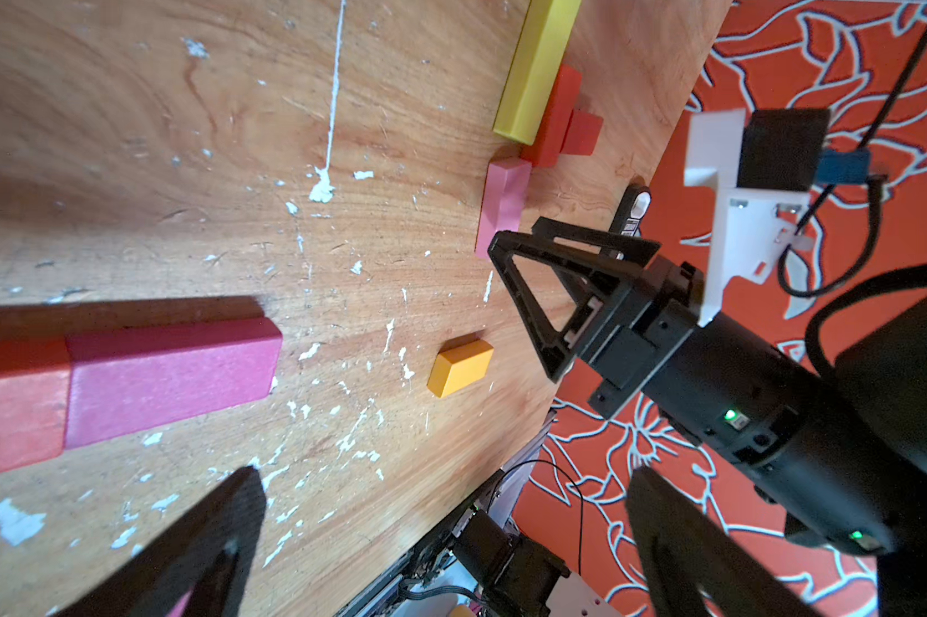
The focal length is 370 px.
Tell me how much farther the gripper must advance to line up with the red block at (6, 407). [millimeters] Around 6 mm.
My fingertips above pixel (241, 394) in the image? No.
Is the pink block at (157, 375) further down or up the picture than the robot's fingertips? Up.
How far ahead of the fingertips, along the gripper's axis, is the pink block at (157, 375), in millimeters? Around 28 mm.
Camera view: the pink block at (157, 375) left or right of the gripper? Left.
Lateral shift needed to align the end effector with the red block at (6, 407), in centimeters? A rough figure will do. 11 cm to the left.
